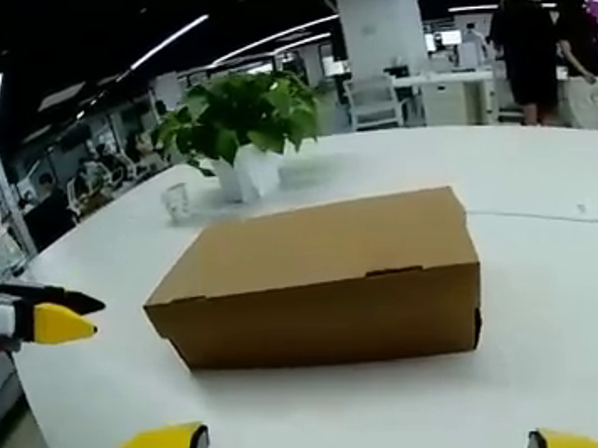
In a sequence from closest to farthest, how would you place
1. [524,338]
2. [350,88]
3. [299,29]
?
[524,338] → [350,88] → [299,29]

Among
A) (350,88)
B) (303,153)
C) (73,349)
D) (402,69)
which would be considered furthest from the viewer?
(402,69)

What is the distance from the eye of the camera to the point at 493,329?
0.27 meters

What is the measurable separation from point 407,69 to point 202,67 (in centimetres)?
355.4

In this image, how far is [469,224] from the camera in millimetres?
443

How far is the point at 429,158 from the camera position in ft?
2.47

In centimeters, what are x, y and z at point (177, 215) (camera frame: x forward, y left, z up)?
(83.7, 30.0, 2.6)

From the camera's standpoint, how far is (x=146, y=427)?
283 millimetres

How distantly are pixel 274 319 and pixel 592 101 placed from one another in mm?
2807

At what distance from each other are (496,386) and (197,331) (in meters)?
0.26

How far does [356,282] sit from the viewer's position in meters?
0.25

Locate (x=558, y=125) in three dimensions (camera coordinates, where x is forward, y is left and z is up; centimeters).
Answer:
(218.5, -198.3, 86.6)

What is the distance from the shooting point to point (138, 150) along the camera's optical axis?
17.371 ft

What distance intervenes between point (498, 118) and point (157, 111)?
5531 mm

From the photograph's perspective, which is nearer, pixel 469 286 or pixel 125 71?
pixel 469 286

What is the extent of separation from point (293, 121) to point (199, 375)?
0.55m

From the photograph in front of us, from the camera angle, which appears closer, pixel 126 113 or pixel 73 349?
pixel 73 349

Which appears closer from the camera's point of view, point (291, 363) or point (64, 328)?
point (64, 328)

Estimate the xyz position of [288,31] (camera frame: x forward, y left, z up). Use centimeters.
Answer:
(542.4, 32.1, 328.7)

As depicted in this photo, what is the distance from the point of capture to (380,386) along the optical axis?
256 mm

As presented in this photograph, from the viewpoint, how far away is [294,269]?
28.4 centimetres

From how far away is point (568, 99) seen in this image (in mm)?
1986

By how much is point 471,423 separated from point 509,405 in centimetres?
3.3
